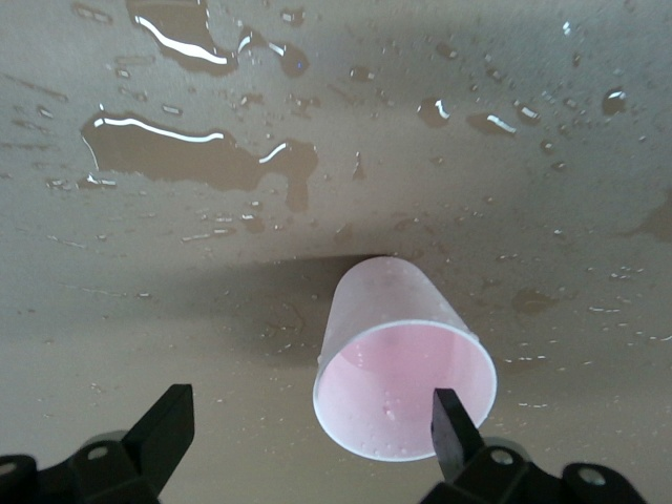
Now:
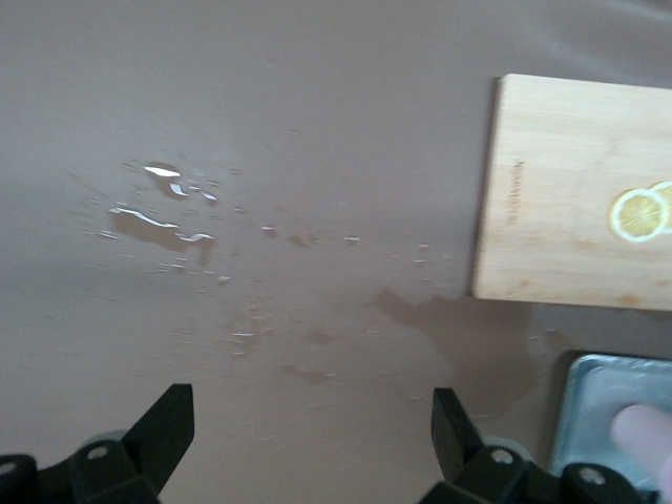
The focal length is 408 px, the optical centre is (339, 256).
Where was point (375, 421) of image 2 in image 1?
[620, 413]
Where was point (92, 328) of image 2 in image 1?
[127, 346]
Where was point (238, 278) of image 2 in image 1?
[371, 221]
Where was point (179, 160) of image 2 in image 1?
out of view
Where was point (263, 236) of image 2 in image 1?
[413, 126]
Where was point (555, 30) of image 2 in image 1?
out of view
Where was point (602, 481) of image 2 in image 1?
on the gripper
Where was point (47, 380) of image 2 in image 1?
[87, 426]
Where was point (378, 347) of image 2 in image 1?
[641, 302]
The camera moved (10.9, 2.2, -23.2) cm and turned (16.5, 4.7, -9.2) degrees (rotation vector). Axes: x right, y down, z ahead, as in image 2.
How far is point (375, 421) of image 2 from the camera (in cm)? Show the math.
Match in image 1: (620, 413)
Lens distortion: small
Corrected for the turn = (620, 413) rotated by (-16.5, -4.7, 9.2) degrees = (578, 605)
Parallax in x = 578 - 375 = 203 px
Pixels from centre = 578 - 339 = 239 px
Depth = (focal length · move right - pixels from centre · move ahead) / parallax = (408 · 10.9 - 239 · (-23.2)) / 203 = (4447.2 - (-5544.8)) / 203 = 9992 / 203 = 49.2 cm
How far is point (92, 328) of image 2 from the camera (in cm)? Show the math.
Match in image 1: (127, 346)
Lens distortion: small
Corrected for the turn = (127, 346) rotated by (-16.5, -4.7, 9.2) degrees = (33, 444)
Parallax in y = 444 - 328 = 116 px
Pixels from centre = 444 - 256 = 188 px
Depth = (focal length · move down - pixels from centre · move ahead) / parallax = (408 · 2.2 - 188 · (-23.2)) / 116 = (897.6 - (-4361.6)) / 116 = 5259.2 / 116 = 45.3 cm
